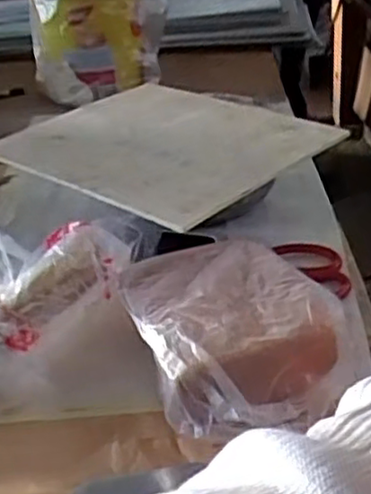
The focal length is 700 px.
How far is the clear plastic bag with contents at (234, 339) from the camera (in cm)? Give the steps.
Endpoints: (132, 320), (347, 322)
Physical span ≈ 15.3 cm
Span in pixels = √((347 − 132)² + (322 − 320)²) = 215 px
Depth = focal length × physical span ÷ span in pixels = 700 × 15.3 ÷ 215 = 49.8 cm
